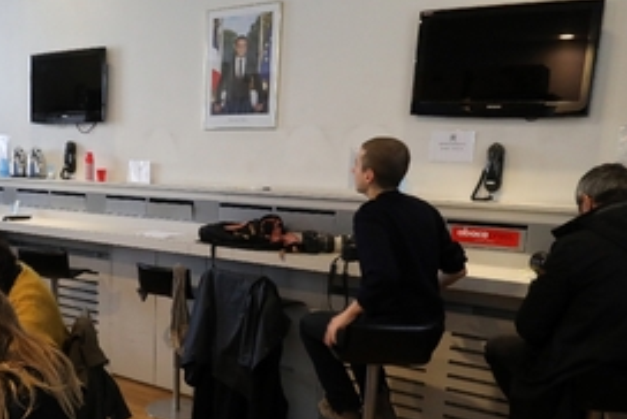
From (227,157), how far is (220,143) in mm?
102

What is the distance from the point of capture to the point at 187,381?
3.36m

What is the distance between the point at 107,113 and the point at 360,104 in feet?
6.07

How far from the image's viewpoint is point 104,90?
460 centimetres

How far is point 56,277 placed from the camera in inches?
146

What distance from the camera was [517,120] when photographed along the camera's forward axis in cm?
350

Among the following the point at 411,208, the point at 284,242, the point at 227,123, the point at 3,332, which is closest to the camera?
the point at 3,332

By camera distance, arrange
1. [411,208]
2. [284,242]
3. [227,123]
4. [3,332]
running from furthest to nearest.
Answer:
[227,123], [284,242], [411,208], [3,332]

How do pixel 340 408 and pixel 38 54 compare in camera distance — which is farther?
pixel 38 54

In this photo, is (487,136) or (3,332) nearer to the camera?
(3,332)

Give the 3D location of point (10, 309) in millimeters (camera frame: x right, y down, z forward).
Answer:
(-780, 256, 1616)

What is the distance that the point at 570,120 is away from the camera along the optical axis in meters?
3.41

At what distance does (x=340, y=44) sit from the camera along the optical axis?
3.87 metres

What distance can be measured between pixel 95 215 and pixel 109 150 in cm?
48

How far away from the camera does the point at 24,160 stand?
198 inches

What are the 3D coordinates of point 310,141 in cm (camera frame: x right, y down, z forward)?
(-5, -38, 398)

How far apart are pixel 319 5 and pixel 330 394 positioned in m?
2.15

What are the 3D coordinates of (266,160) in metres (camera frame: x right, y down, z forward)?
(-0.31, -0.29, 4.10)

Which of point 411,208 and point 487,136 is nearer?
point 411,208

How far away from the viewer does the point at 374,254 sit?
2.44 metres

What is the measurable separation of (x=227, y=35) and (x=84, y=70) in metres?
1.20

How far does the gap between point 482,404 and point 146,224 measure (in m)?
2.21

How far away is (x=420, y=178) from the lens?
368cm
